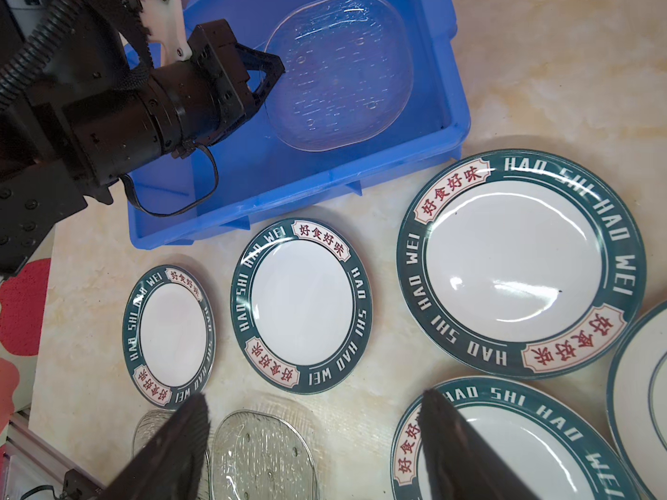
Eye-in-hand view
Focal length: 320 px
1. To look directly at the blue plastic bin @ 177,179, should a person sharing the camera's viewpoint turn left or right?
left
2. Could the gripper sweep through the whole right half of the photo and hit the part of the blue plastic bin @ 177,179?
no
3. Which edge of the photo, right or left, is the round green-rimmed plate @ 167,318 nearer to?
left
